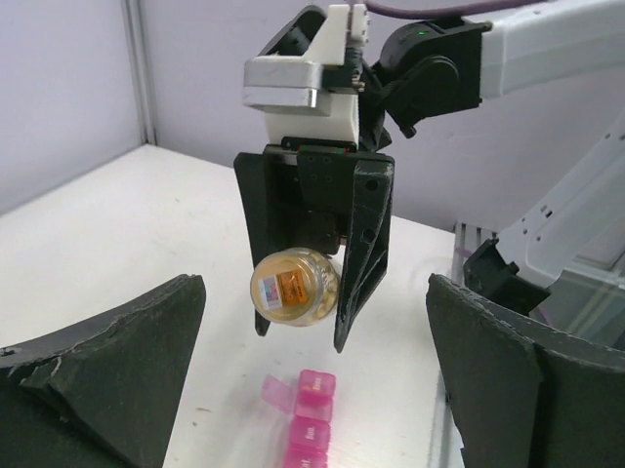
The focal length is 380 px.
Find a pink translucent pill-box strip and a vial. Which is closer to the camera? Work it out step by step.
Pink translucent pill-box strip: at (309, 402), depth ~ 39.5 cm
Vial: at (294, 285), depth ~ 20.8 cm
Compare the depths: 20.8 < 39.5
Closer to the camera: vial
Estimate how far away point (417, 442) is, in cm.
39.6
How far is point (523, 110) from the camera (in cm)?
61.8
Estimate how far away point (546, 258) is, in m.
0.39
